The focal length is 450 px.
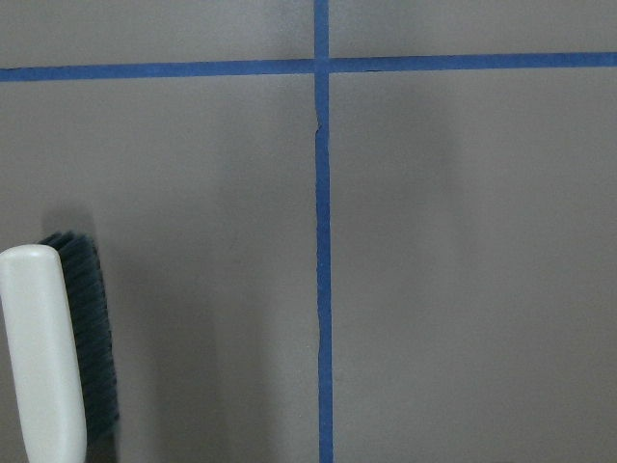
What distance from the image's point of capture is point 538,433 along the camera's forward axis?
321mm

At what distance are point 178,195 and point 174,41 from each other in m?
0.108

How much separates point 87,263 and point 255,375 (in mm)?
147

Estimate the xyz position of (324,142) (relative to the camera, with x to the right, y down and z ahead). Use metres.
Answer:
(0.010, -0.062, 0.316)

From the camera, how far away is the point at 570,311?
31.7 centimetres

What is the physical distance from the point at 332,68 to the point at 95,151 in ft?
0.589

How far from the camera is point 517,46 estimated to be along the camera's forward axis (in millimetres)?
309

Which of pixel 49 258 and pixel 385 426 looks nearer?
pixel 49 258

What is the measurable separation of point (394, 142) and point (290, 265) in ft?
0.376

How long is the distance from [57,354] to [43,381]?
0.061 ft

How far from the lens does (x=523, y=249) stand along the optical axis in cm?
31.6

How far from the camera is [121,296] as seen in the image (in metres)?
0.327

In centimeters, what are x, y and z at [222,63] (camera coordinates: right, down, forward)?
(-6.2, -11.8, 31.5)

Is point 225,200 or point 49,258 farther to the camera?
point 225,200

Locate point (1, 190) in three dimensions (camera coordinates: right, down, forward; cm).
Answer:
(-22.5, -2.9, 32.5)

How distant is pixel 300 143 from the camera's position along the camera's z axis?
316mm

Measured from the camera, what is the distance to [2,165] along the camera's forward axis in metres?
0.324

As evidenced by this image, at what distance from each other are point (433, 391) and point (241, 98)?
0.823 feet

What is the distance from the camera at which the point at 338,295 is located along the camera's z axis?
32.1 cm

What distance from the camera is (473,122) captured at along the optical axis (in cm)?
31.2

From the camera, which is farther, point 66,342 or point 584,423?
point 584,423
